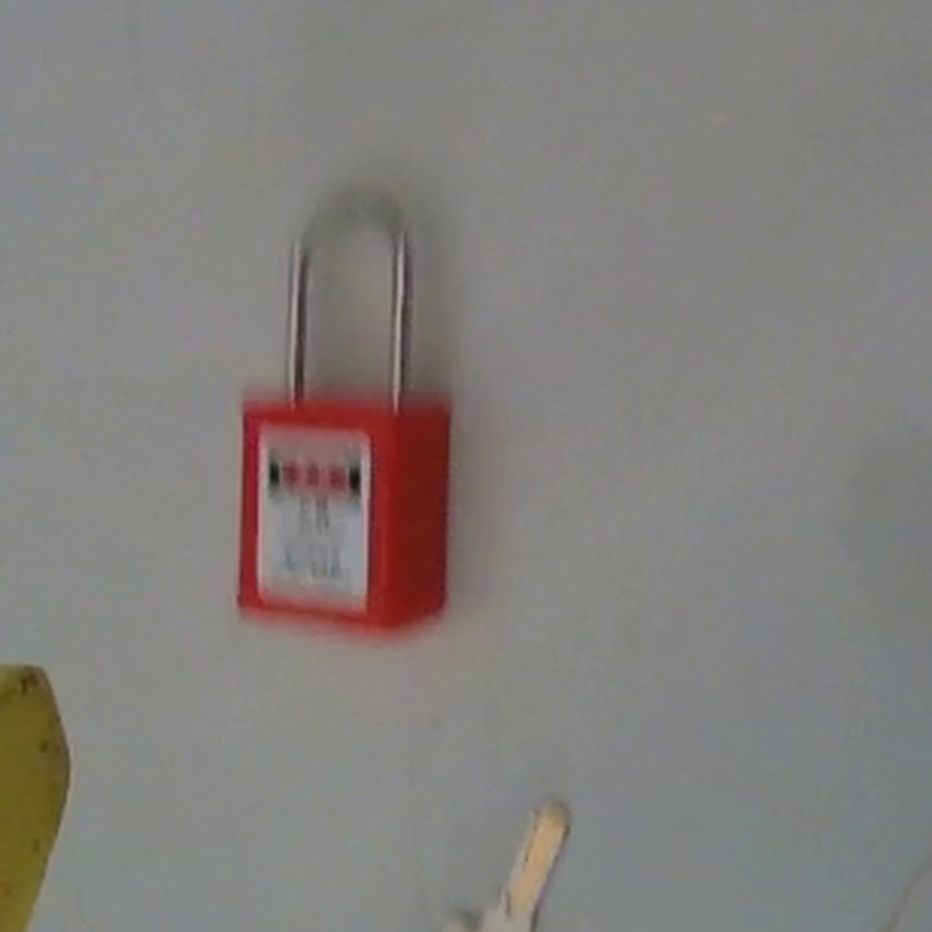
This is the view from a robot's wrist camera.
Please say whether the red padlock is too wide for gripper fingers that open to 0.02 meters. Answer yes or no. yes
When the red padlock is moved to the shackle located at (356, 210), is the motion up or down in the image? up
